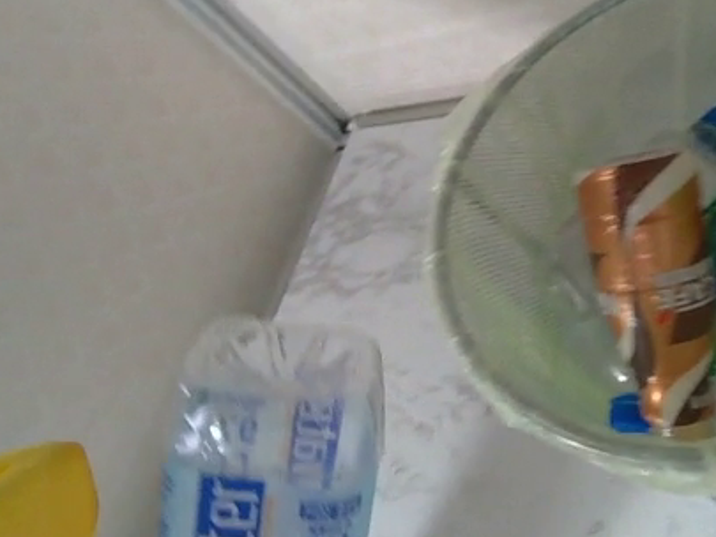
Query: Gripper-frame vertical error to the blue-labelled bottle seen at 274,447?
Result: 5.2 cm down
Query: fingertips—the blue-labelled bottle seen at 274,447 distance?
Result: about 8.9 cm
